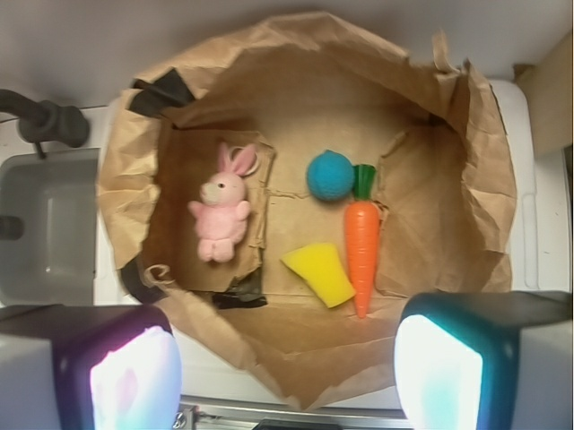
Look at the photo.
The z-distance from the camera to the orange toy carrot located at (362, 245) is 9.4 inches.
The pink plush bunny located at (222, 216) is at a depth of 9.5 inches.
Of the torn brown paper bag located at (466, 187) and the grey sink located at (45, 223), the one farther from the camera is the grey sink.
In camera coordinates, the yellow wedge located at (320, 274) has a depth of 9.3 inches.
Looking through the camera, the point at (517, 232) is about 9.7 inches away.
